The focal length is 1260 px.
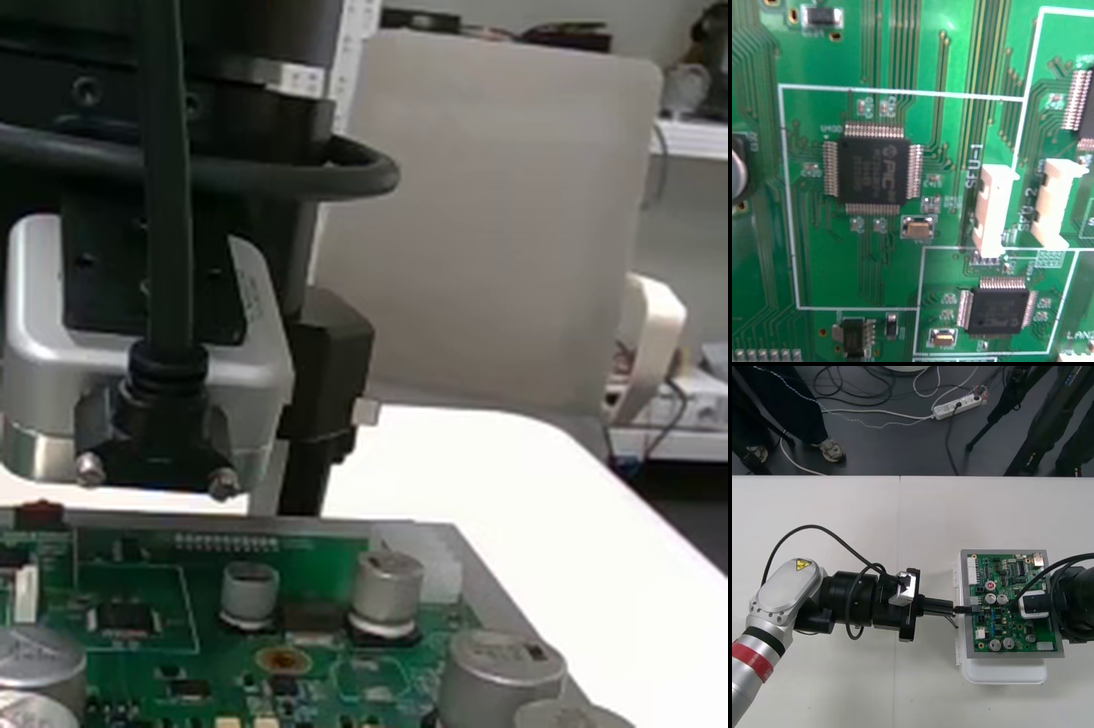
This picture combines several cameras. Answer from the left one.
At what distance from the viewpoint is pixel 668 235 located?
3.061 metres

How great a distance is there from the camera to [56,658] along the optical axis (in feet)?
0.564

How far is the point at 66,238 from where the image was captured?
20.1 centimetres

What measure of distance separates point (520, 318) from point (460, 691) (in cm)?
162.8

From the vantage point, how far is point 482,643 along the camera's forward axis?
193 mm

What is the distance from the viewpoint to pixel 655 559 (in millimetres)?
697

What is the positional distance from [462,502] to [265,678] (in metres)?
0.544

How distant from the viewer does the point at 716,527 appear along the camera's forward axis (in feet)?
8.821

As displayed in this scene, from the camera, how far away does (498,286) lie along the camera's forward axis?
179.2cm

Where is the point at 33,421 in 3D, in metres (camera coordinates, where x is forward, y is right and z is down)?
(0.178, -0.047, 0.008)

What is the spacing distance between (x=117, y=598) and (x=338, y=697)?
48mm

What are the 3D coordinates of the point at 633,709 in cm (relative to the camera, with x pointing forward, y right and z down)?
(51.2, 11.0, 14.2)

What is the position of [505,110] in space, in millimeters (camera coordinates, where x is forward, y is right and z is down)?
(1829, 188, -339)

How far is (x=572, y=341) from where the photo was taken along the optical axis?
1.809 m

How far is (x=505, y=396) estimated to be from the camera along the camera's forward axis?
71.02 inches
